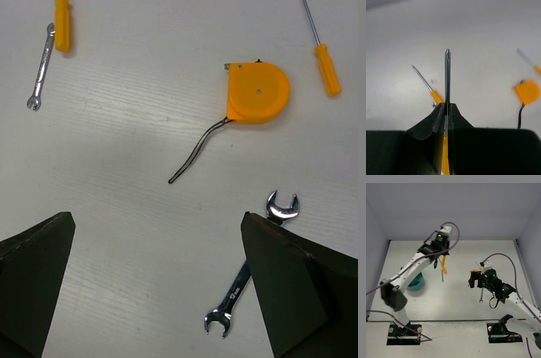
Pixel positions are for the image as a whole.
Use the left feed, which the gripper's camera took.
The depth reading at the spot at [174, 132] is 11.9 in.
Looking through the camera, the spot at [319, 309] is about 3.1 in away.
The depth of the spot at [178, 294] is 11.1 in.
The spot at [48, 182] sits 12.5 in from the camera.
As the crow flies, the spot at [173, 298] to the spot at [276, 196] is 5.4 in.
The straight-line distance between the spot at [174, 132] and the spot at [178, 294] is 6.3 in.
